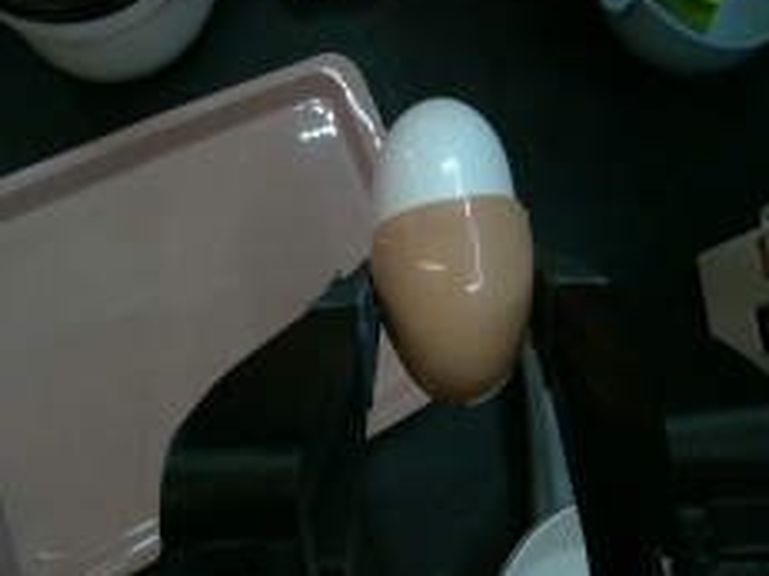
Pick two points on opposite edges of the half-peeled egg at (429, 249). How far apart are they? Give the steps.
Actual size ≈ 3.7 cm
Opposite edges: (371, 249), (530, 249)
Apparent size = 530 - 371 = 159 px
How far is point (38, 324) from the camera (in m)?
0.23
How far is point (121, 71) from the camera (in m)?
0.25
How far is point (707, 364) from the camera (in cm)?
8.2
